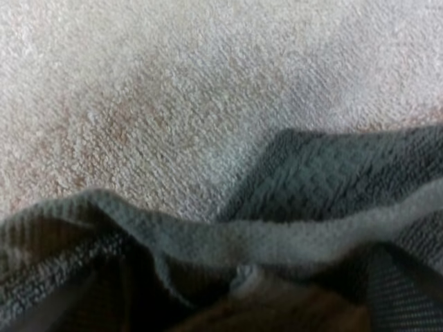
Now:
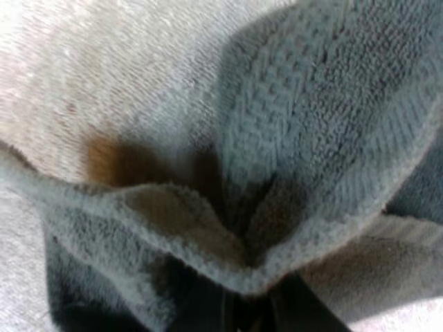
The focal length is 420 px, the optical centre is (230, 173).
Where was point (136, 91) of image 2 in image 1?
[161, 175]
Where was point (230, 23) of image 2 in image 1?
[292, 117]
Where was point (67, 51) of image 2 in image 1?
[89, 113]
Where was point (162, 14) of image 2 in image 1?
[212, 92]
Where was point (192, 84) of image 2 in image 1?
[231, 179]
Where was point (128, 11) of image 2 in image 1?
[173, 81]
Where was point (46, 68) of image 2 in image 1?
[59, 129]
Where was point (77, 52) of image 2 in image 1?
[100, 117]
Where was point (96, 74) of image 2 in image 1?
[118, 146]
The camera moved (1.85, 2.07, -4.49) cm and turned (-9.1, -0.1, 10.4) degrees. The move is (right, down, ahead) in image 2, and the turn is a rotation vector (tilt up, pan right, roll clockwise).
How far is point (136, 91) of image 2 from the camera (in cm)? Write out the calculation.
Match in image 1: (161, 175)
Lens distortion: small
With the camera's turn undone = (161, 175) rotated by (9.1, 0.1, -10.4) degrees = (157, 121)
Parallax in y = 121 - 91 = 30 px
Pixels from centre = 121 - 173 = -52 px
Depth = (focal length × move down - pixels from centre × move ahead) / parallax = (420 × 2.07 - (-52) × (-4.49)) / 30 = (869.4 - 233.48) / 30 = 635.92 / 30 = 21.2 cm
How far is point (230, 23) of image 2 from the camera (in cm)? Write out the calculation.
Match in image 1: (292, 117)
Lens distortion: small
With the camera's turn undone = (292, 117) rotated by (9.1, 0.1, -10.4) degrees = (277, 36)
Parallax in x = 277 - 230 = 47 px
Pixels from centre = 277 - 230 = 47 px
Depth = (focal length × move right - pixels from centre × move ahead) / parallax = (420 × 1.85 - 47 × (-4.49)) / 47 = (777 - (-211.03)) / 47 = 988.03 / 47 = 21.0 cm
